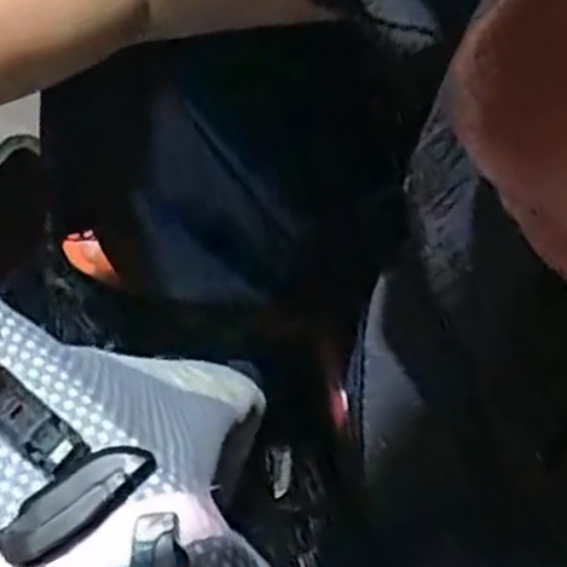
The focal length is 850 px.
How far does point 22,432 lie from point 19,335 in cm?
4.4

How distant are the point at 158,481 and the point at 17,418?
0.054 m

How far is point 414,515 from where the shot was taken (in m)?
0.438

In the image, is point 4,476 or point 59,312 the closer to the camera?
point 4,476

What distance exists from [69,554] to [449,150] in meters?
0.195

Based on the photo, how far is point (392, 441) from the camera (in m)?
0.460

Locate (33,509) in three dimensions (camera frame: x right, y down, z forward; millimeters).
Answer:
(-82, 74, 281)

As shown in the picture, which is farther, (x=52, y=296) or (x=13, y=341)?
(x=52, y=296)

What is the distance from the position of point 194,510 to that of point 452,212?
5.86 inches

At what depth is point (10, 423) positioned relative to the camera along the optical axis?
0.960 ft

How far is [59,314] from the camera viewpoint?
0.975m

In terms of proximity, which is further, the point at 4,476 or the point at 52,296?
the point at 52,296

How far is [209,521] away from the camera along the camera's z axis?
300mm

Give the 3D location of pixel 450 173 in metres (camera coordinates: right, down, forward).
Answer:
(0.063, -0.042, 0.320)

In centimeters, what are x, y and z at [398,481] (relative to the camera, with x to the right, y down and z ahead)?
(6.1, 10.5, 45.4)

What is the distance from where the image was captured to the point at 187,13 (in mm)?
359

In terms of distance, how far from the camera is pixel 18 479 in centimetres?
29.9

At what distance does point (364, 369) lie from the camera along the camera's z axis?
1.625 feet

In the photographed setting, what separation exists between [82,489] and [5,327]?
0.075m

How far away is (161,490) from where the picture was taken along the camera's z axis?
30.0 centimetres

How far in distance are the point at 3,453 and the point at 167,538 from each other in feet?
0.228
